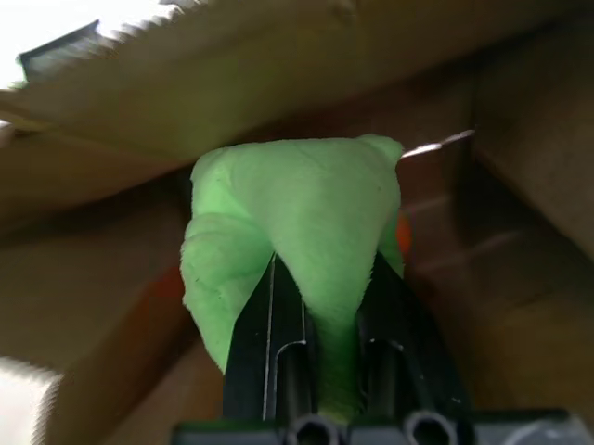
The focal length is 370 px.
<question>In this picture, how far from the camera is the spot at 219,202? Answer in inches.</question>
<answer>3.9 inches</answer>
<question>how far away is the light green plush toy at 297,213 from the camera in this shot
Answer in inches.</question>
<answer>2.6 inches</answer>
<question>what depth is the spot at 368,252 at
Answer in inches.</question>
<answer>2.6 inches</answer>
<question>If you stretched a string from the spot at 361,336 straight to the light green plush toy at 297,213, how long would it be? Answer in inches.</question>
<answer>0.9 inches</answer>
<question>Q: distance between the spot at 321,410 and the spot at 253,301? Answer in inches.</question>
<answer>0.9 inches</answer>
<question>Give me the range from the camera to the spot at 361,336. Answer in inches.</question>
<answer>2.3 inches</answer>
